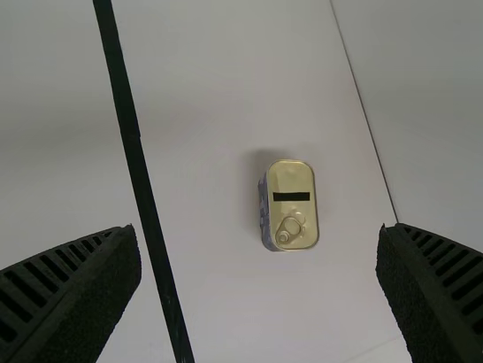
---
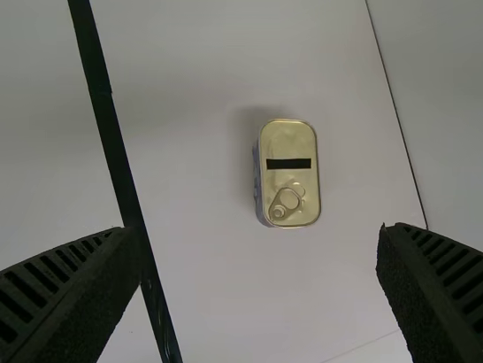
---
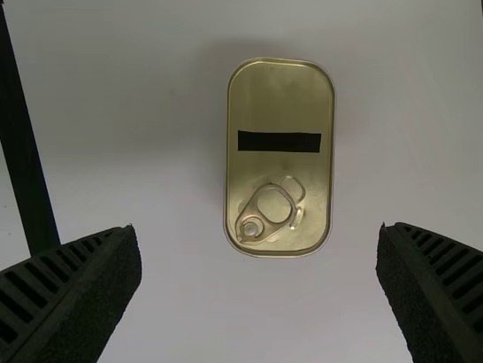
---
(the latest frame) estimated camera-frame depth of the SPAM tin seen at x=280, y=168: 18.0 centimetres
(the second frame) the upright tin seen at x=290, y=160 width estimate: 5.9 centimetres
